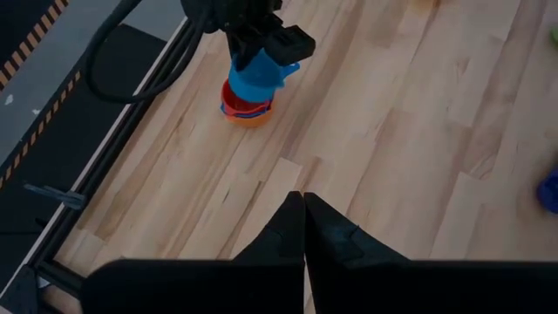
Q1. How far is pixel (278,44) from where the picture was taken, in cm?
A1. 29.0 cm, roughly.

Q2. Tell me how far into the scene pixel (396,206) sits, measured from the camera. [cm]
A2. It's roughly 44.5 cm from the lens.

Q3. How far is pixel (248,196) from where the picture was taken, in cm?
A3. Maybe 45.7 cm.

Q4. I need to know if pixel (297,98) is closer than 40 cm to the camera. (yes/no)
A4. No.

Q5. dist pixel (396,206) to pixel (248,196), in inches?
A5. About 9.3 in apart.

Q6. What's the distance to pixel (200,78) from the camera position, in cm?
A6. 51.3 cm or so.

